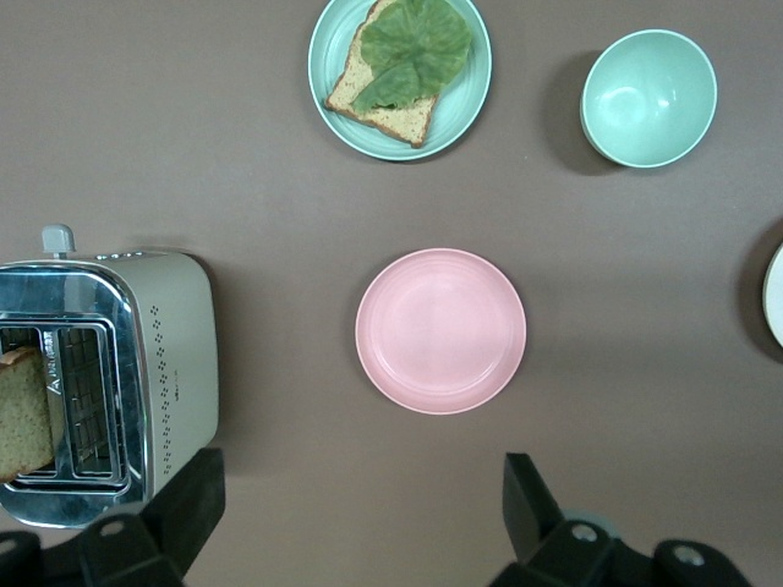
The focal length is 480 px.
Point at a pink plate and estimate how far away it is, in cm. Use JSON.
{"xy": [439, 330], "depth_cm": 57.4}
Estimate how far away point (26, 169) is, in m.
0.564
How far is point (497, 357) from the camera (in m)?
0.571
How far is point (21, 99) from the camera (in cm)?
55.2
